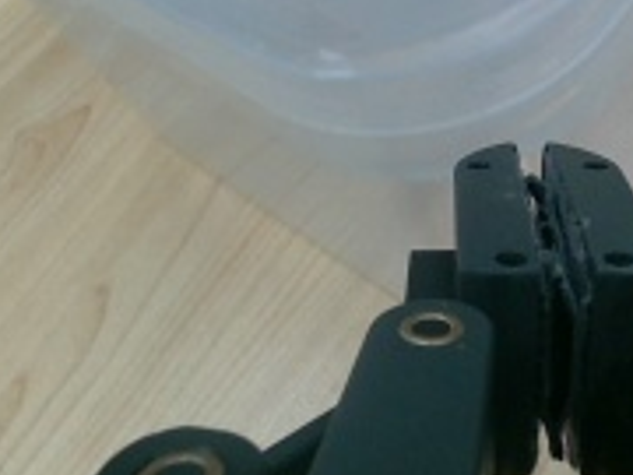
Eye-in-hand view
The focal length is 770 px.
what's the gap in depth from the spot at column 304, row 402 to the spot at column 142, row 226
Approximately 5.0 cm.
Which of these is closer to the viewer: the spot at column 444, row 332 or the spot at column 318, row 191?
Looks like the spot at column 444, row 332.
How far is the spot at column 603, row 216 from me, looking through this camera?
Approximately 9.2 cm.
Tell me the distance between the camera and the spot at column 261, row 223.
23.8 cm from the camera.
Length of the straight line joining the spot at column 100, row 420 and the spot at column 603, row 216?
~17.1 cm
Camera-to-spot at column 100, row 420 range?
I'd say 22.5 cm.
